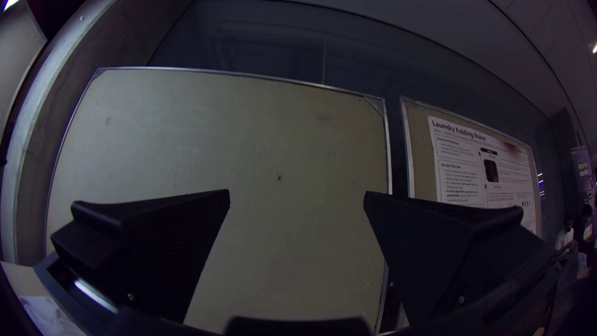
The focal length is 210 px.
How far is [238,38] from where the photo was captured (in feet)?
5.505

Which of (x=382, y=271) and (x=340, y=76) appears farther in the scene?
(x=340, y=76)

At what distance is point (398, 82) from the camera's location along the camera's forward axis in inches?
65.52

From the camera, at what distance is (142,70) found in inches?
31.12

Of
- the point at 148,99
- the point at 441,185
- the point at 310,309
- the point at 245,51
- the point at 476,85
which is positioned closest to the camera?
the point at 310,309

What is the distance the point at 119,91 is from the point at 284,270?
1.034 m

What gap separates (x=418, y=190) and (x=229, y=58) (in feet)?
5.167

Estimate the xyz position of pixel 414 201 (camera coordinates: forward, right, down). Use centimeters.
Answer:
(7.0, 4.4, 2.3)

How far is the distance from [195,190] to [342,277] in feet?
1.739

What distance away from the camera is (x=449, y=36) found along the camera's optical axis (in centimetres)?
178.5

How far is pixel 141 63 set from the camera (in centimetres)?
121.5

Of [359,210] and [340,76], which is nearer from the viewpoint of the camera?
[359,210]

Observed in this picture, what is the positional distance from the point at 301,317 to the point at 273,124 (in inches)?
25.42

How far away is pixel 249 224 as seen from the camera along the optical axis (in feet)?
1.942

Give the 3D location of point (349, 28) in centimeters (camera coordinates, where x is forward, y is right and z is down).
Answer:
(189.7, 52.2, -114.0)

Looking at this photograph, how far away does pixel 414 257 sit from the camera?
6.1 cm

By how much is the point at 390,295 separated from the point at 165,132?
970 mm

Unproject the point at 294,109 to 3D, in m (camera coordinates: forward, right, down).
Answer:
(0.776, -0.011, -0.120)

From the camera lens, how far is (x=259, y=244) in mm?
569

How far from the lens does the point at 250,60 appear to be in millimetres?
1576

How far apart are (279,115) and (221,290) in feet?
2.032

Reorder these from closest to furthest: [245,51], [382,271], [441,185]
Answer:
[382,271]
[441,185]
[245,51]

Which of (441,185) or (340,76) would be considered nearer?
(441,185)
